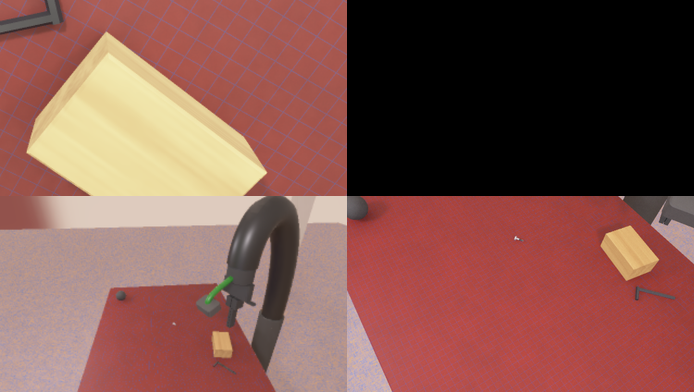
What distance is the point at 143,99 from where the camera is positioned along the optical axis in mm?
181

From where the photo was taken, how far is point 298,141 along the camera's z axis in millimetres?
238

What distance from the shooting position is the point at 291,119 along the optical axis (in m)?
0.23

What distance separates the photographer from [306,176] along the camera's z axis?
0.805 ft

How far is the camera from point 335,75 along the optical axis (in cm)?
22.8

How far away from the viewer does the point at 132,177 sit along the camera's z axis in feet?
0.63
